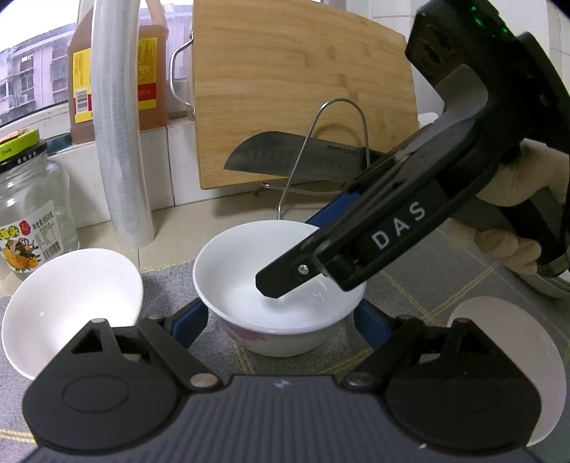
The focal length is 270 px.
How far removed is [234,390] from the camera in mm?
55

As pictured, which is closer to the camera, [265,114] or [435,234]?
[265,114]

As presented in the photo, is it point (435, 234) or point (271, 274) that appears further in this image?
point (435, 234)

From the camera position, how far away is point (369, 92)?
319 millimetres

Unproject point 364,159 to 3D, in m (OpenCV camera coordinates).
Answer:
(0.105, -0.102, 0.319)

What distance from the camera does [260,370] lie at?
157 mm

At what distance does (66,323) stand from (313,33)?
403 millimetres

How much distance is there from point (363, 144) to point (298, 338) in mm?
291

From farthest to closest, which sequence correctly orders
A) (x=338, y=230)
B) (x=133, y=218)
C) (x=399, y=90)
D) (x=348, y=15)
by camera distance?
(x=399, y=90) > (x=348, y=15) > (x=133, y=218) > (x=338, y=230)

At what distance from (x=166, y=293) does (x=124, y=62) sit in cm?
20.9

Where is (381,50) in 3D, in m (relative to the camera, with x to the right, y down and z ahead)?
(0.154, -0.294, 0.314)

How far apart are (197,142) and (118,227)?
12.1 centimetres

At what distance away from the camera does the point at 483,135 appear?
6.6 cm

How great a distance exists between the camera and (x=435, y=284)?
23.4 cm

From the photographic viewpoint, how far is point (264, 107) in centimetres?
25.9

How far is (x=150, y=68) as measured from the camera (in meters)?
0.24

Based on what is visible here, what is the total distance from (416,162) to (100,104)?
24.5 cm

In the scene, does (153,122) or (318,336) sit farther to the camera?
(153,122)

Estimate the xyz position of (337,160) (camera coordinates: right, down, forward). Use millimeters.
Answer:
(67, -96, 305)

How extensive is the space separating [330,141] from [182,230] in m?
0.20

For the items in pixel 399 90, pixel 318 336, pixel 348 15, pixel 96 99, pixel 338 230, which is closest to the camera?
pixel 338 230

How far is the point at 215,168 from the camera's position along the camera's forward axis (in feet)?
0.83

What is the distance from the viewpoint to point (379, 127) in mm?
339
